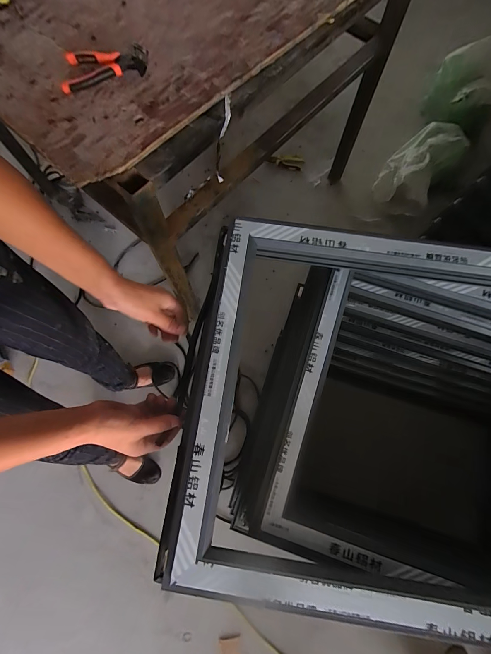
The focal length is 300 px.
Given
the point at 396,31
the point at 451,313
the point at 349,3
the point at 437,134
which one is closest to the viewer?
the point at 451,313

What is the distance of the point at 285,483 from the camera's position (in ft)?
1.389

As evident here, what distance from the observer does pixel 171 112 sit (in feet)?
1.926

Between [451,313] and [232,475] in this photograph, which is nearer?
[451,313]

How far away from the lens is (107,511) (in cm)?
102.8

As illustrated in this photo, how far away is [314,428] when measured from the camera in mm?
1128

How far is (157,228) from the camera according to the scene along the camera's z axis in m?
0.681

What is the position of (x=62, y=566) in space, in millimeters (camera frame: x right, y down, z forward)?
(-630, 828, 993)

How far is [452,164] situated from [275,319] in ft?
3.243

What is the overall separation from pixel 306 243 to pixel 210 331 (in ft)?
0.683

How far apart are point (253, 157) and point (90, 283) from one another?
61.5 centimetres

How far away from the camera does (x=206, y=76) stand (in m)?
0.615

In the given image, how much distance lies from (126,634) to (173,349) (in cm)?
97.3

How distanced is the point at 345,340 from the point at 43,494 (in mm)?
1146

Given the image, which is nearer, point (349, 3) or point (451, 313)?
point (451, 313)

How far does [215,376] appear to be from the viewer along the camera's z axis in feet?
1.300

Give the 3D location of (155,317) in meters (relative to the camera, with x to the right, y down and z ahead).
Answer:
(-0.132, -0.013, 0.439)

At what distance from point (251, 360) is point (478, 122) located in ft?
4.797

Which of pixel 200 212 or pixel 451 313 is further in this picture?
pixel 200 212

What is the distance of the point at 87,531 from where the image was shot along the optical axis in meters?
1.008

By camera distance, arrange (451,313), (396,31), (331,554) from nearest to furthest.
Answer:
(331,554)
(451,313)
(396,31)

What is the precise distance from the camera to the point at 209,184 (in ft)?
2.497

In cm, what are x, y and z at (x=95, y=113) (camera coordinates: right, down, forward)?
(-28.2, -39.9, 58.1)
